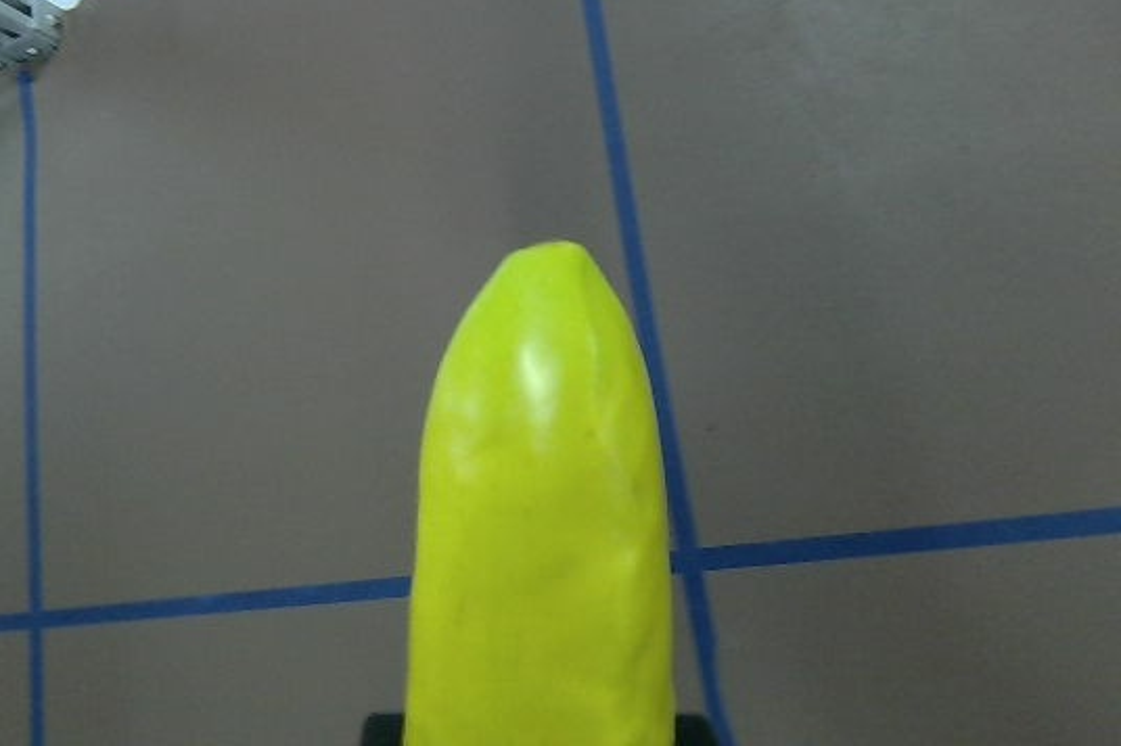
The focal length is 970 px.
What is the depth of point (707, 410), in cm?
45.2
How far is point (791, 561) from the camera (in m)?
0.424
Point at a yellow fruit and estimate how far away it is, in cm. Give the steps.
Position in the image: (542, 556)
Endpoints: (421, 494), (664, 494)
Apparent span = 664 - 421 = 243 px
Actual span ≈ 3.5 cm
Distance = focal length × actual span / apparent span = 970 × 3.5 / 243 = 14.0 cm
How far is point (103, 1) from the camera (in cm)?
66.6
